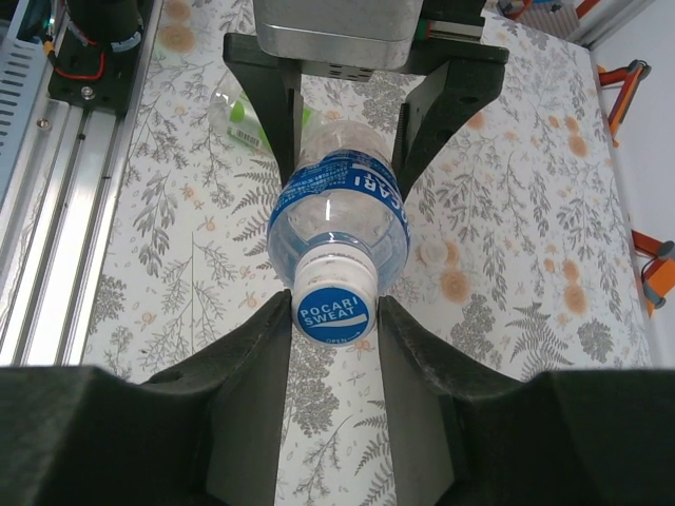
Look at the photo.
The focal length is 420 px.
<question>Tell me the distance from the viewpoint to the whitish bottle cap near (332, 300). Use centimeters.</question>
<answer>Roughly 13.7 cm.</answer>
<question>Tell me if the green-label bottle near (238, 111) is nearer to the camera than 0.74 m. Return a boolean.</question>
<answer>True</answer>
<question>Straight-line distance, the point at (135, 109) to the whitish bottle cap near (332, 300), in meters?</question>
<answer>Roughly 0.402 m.</answer>
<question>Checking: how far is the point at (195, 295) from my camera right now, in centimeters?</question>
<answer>Roughly 39.9 cm.</answer>
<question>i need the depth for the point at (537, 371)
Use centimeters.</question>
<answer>Roughly 50.9 cm.</answer>
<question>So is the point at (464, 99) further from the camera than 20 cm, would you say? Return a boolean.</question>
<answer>False</answer>
